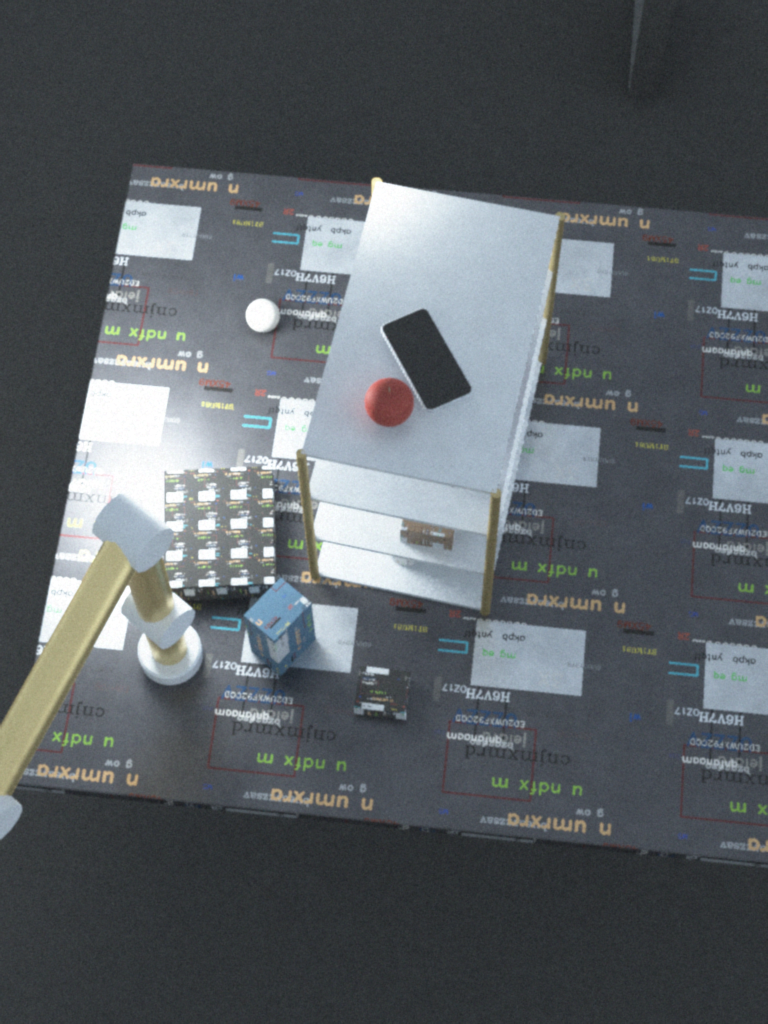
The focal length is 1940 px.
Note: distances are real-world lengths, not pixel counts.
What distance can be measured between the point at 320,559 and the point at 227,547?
0.506 ft

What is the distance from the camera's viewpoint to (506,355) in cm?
280.7

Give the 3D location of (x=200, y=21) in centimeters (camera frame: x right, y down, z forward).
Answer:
(-43.3, -115.7, 458.2)

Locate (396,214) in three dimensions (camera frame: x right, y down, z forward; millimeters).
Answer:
(19, -446, 2911)

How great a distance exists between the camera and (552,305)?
3.130 metres

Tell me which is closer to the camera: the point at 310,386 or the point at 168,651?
the point at 168,651

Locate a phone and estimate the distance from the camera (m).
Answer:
(426,360), 2.796 m

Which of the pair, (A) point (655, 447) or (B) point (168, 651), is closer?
(B) point (168, 651)

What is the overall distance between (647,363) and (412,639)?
2.107 feet

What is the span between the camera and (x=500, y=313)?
283.7 centimetres

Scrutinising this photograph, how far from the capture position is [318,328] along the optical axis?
10.961 ft

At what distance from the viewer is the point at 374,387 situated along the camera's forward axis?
272.2 centimetres

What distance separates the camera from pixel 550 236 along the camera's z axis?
2.891 meters

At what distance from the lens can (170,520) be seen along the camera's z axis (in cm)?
313.2

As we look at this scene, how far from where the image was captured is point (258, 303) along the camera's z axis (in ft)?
10.826

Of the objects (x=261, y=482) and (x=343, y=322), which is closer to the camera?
(x=343, y=322)

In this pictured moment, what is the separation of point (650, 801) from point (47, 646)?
97.0 cm

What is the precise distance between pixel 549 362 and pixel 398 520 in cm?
47.2
